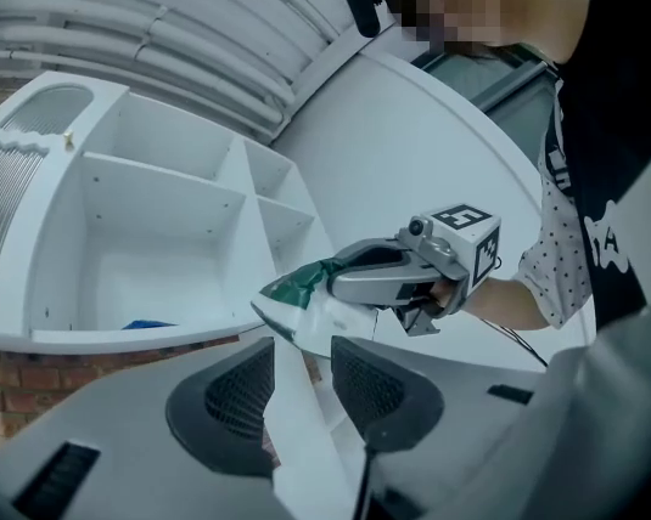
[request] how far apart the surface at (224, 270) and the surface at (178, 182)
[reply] 10.8in
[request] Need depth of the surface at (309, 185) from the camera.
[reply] 44.5in
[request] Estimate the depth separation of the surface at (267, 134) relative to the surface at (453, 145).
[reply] 17.5in
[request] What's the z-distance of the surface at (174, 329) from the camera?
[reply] 7.8in
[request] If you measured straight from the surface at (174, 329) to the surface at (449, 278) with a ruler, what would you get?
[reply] 13.2in
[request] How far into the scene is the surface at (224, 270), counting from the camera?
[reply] 19.3in
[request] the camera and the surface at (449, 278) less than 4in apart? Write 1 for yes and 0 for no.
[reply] 0
